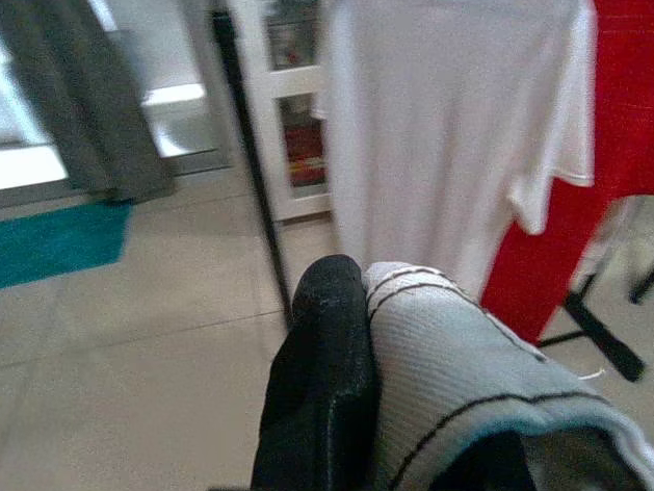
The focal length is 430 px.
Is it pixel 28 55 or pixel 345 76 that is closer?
pixel 345 76

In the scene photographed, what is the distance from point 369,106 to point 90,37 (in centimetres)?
84.7

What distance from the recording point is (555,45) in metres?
0.398

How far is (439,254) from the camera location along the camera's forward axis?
659 mm

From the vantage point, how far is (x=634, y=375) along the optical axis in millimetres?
861

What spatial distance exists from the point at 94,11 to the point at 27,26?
0.153 meters

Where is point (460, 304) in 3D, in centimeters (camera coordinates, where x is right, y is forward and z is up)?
(2.2, 6.9, -1.0)

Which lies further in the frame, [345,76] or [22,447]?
[22,447]

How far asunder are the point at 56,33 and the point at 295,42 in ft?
1.966

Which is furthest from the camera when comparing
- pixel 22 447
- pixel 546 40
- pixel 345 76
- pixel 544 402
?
pixel 22 447

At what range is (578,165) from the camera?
45.3 cm

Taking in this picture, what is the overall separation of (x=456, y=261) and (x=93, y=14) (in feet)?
3.457

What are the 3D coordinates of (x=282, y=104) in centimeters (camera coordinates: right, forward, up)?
(-11.0, 104.9, 34.8)

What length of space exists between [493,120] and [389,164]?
20.7 centimetres

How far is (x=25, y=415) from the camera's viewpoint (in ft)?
2.984

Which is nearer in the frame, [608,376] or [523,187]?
[523,187]

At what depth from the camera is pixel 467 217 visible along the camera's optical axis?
57.0 centimetres

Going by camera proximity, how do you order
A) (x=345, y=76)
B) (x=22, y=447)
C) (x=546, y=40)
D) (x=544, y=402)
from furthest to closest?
1. (x=22, y=447)
2. (x=345, y=76)
3. (x=546, y=40)
4. (x=544, y=402)

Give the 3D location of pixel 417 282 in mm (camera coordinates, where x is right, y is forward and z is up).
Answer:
(16, 75, -7)

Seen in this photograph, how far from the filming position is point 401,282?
0.076 m

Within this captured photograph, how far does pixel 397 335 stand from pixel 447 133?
519mm

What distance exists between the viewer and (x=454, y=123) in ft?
1.721

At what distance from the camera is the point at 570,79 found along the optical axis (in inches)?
15.68
